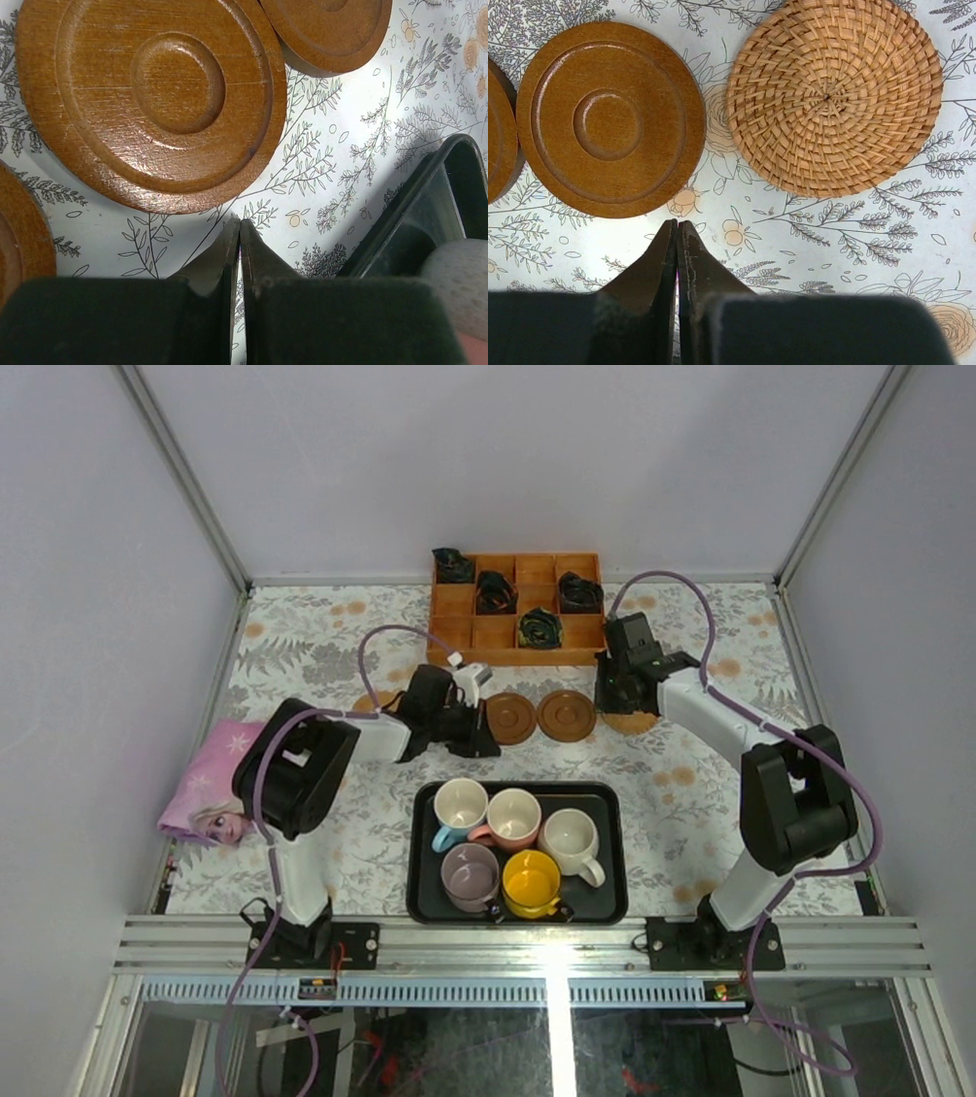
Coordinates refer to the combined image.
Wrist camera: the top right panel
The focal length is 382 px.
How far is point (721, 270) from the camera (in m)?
0.094
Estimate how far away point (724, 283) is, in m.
0.085
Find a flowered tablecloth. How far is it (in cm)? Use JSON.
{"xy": [910, 265], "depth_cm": 21.8}
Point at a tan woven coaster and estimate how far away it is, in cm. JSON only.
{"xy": [836, 89], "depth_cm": 19.4}
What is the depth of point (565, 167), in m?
0.223
